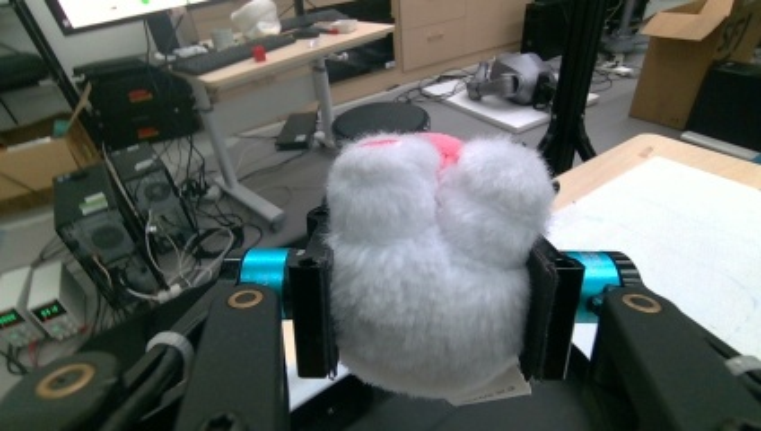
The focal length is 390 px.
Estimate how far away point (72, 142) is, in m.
1.83
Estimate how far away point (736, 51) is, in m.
1.84
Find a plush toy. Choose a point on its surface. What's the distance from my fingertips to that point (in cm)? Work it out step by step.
Where the fingertips would meet: at (416, 236), depth ≈ 11.2 cm
Plush toy: at (437, 270), depth ≈ 7.7 cm
Forward = object depth − fingertip depth = 7.7 − 11.2 = -3.5 cm
Right of the fingertips ≈ 0.1 cm
Down from the fingertips ≈ 0.5 cm
Straight-line distance = √(forward² + right² + down²) = √((-3.5)² + 0.1² + 0.5²) = 3.5 cm
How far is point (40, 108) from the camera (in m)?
2.17
